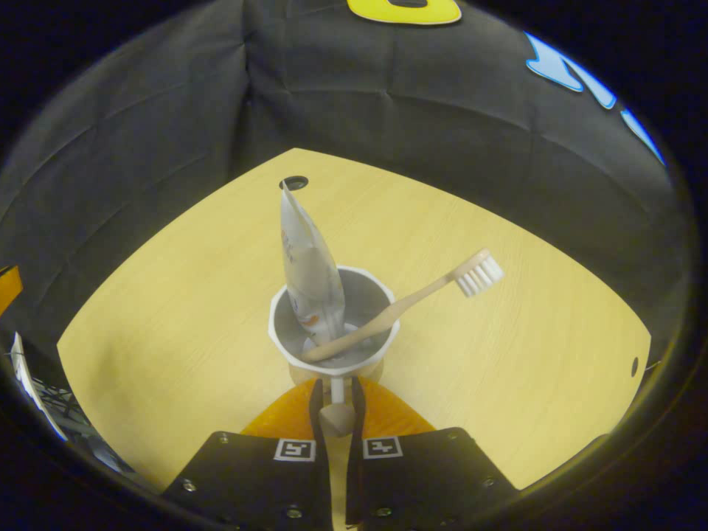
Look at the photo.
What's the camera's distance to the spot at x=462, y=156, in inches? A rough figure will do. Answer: 16
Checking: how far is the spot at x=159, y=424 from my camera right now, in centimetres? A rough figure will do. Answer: 14
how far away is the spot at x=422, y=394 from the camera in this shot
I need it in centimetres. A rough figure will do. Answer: 20
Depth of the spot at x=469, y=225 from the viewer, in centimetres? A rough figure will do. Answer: 37
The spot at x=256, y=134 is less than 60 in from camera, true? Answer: Yes.
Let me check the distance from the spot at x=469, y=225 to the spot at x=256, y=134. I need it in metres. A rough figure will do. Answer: 0.77
